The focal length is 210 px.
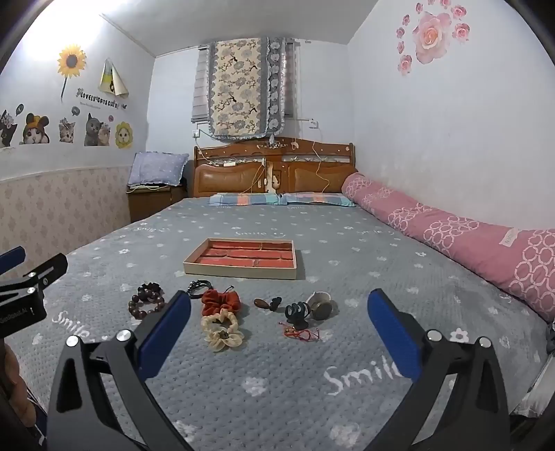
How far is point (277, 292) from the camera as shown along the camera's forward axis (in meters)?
0.521

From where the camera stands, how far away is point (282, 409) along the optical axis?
0.672 feet

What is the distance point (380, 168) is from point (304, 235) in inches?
47.05

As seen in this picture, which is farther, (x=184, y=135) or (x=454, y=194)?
(x=184, y=135)

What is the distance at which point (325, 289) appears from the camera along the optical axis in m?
0.528

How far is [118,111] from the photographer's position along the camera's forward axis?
1530mm

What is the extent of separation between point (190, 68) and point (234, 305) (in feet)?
9.396

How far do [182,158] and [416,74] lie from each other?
233.4 cm

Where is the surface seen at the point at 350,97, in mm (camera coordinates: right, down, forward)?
(865, -1550, 2103)

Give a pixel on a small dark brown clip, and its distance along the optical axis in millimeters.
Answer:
[265, 304], 460 millimeters

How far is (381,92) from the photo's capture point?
144.6cm

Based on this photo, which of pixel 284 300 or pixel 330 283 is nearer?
pixel 284 300

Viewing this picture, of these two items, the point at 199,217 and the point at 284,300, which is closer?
the point at 284,300

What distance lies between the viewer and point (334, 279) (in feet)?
1.889

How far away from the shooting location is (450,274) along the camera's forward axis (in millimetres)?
526

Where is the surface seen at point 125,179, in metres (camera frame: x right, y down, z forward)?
(-1.680, -0.531, 1.876)

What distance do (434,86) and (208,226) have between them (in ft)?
5.266

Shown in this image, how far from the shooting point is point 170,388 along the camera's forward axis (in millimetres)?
215
